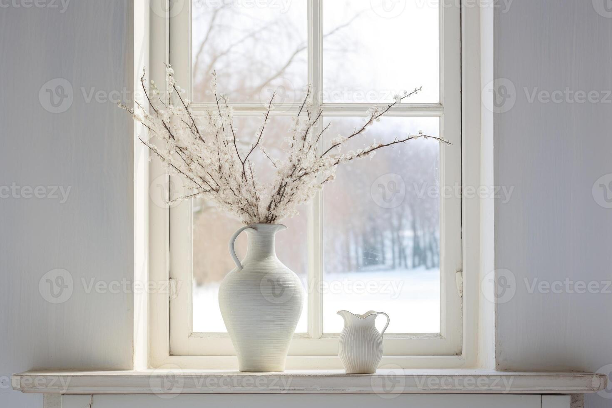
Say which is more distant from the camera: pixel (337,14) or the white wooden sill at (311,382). Pixel (337,14), it's more distant.
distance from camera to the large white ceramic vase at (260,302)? Somewhere near 1.90 m.
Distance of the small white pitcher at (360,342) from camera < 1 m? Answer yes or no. no
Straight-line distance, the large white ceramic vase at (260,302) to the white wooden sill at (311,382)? 0.21 m or so.
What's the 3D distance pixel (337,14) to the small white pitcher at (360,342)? That's roughly 0.86 m.
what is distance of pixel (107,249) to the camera Looks like 2.00 m.
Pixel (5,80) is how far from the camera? Around 2.01 m.
